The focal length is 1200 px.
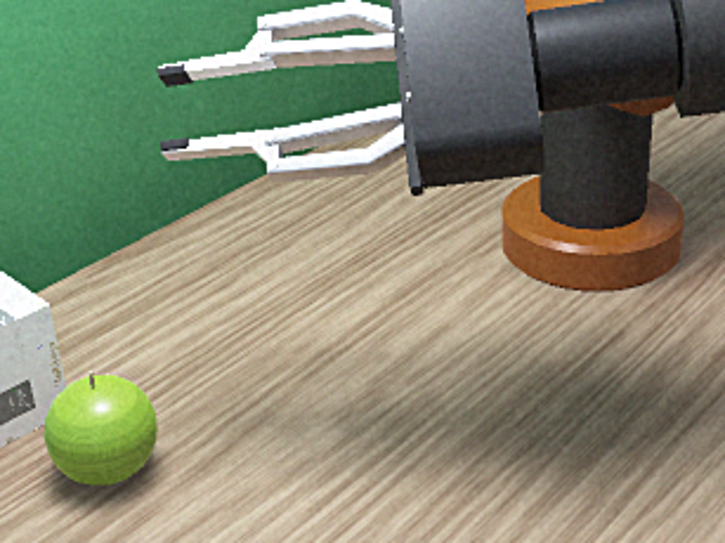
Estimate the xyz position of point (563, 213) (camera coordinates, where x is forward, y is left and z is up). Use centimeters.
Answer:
(81.1, -13.6, 4.0)

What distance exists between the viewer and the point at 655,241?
79.4 cm

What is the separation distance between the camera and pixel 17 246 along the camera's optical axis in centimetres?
87.3

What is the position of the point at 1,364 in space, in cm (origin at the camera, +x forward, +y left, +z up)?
(66.9, 20.3, -5.2)

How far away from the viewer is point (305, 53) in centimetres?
59.5

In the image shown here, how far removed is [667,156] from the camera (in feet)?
3.207

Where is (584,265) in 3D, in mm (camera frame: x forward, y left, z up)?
(792, -146, 4)

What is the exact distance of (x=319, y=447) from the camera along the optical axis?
0.677 m

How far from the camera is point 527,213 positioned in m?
0.831

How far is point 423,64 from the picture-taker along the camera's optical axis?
22.27 inches

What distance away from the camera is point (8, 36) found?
812 millimetres

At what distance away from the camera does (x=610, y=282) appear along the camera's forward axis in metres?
0.796
